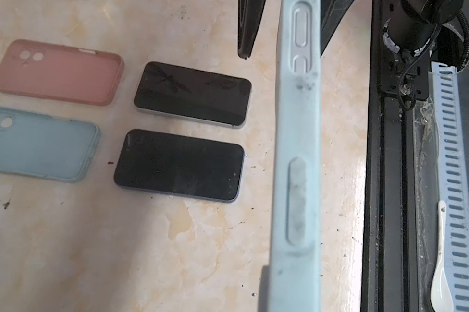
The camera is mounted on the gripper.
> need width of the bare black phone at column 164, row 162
6.9 cm
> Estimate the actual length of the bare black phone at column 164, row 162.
14.7 cm
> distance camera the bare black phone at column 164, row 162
39.0 cm
